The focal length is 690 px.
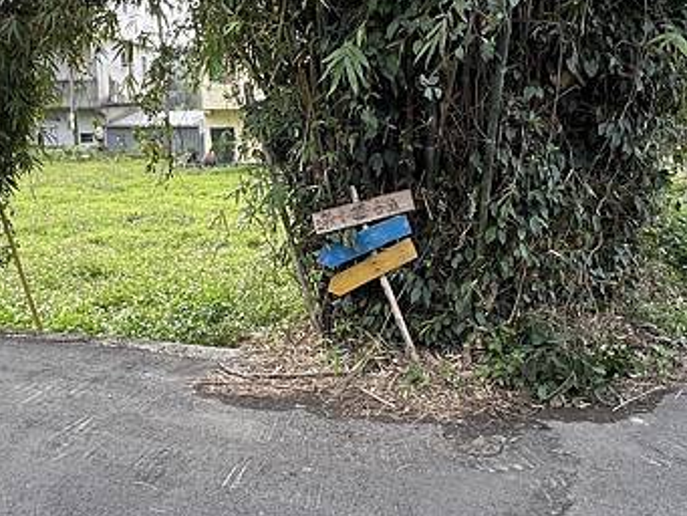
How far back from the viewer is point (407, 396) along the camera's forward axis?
2.84m

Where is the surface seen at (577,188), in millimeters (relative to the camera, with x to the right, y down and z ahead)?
(1084, -326, 3228)

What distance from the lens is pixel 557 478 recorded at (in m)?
2.30

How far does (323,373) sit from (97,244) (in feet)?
16.9

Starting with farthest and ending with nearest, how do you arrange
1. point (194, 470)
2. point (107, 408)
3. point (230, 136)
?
point (230, 136) → point (107, 408) → point (194, 470)

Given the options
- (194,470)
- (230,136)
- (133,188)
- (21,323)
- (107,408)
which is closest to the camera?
(194,470)

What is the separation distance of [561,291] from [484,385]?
2.10ft

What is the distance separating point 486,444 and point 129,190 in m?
11.1

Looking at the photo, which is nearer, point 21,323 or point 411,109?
point 411,109

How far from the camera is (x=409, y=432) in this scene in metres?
2.60

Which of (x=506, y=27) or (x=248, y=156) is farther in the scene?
(x=248, y=156)

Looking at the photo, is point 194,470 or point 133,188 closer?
point 194,470

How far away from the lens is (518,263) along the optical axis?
2.99 m

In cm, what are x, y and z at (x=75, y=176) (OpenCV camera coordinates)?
(-582, -178, 1479)

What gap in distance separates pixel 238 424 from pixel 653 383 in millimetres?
1780

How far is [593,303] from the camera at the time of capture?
336cm

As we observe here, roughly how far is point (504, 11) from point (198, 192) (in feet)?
33.6

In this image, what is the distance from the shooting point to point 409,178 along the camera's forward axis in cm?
301

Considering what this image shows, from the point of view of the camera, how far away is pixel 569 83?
3.06m

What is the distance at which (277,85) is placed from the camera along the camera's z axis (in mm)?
2920

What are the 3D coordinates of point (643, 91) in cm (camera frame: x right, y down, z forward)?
(144, -80, 332)

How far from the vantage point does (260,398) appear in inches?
115

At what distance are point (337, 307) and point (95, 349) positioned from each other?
1.27 m
